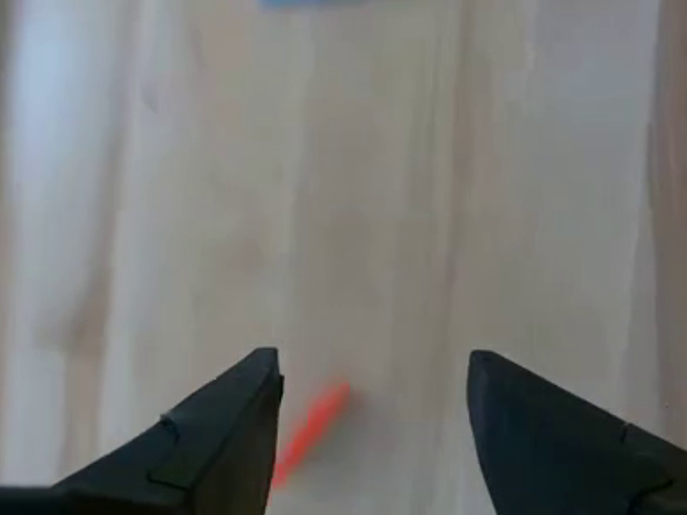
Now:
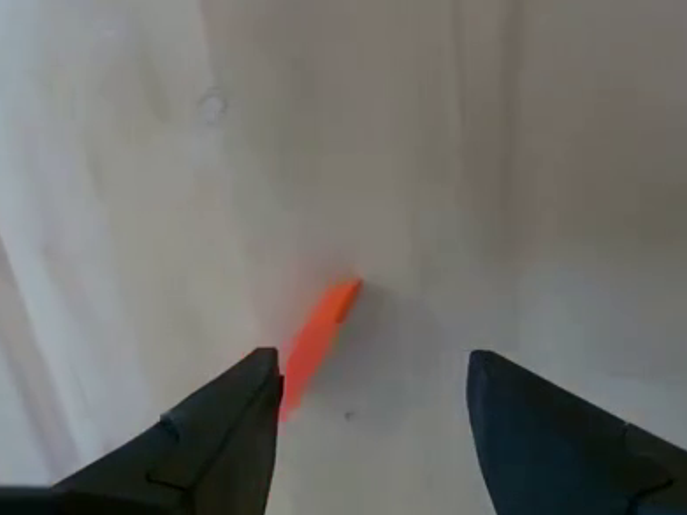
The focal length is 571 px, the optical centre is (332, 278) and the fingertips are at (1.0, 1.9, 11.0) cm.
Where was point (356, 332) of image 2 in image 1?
[345, 430]
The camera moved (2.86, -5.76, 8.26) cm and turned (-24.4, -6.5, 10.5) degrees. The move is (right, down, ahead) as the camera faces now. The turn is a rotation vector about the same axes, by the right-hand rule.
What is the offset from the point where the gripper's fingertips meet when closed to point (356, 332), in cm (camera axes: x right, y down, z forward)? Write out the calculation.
Match in image 1: (345, 430)
Lens distortion: small
Without the rotation = (345, 430) rotated by (24.4, 6.5, -10.5) degrees = (415, 173)
Parallax in y = 173 - 332 = -159 px
Pixels from centre = 173 - 278 = -105 px
Depth = (focal length * move down - pixels from centre * move ahead) / parallax = (571 * (-5.76) - (-105) * 8.26) / (-159) = (-3288.96 - (-867.3)) / (-159) = -2421.66 / (-159) = 15.2 cm
Right of the camera = (x - centre x) * depth / focal length = (356 - 332) * 15.2 / 571 = 0.6 cm
Down from the camera = (y - centre y) * depth / focal length = (332 - 278) * 15.2 / 571 = 1.4 cm
From the fingertips = (right, down, depth) - fingertips = (0.6, 1.4, 15.2) - (1.0, 1.9, 11.0) = (-0.4, -0.5, 4.2) cm
Between the fingers? no
